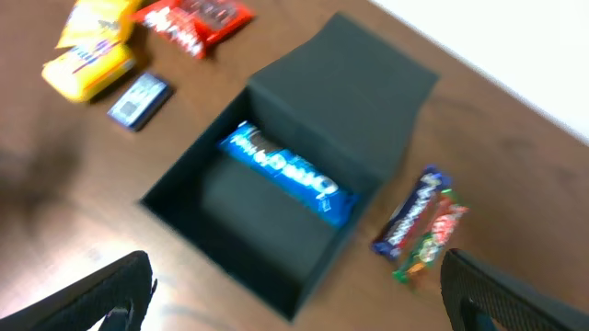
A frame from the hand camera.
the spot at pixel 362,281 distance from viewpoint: 375mm.
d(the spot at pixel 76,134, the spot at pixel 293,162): 292mm.
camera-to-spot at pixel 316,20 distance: 489mm.
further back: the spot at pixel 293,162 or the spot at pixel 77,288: The spot at pixel 293,162.
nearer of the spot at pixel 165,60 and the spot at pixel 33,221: The spot at pixel 33,221.
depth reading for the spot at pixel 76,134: 395mm.
